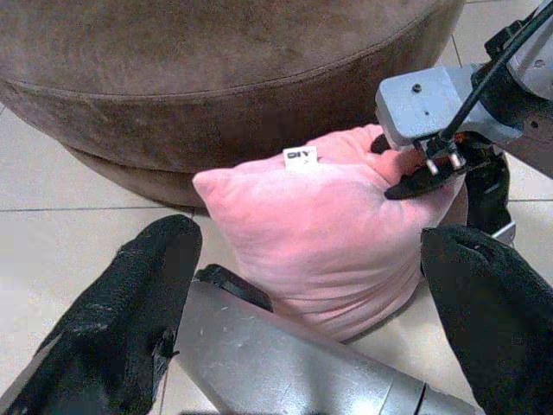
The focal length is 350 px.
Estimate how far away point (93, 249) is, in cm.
67.4
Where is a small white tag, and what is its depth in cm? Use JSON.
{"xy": [300, 157], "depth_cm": 32.8}
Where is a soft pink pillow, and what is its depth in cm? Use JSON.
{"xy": [317, 237], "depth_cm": 33.9}
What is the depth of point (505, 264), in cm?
7.3
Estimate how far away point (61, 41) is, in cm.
33.8
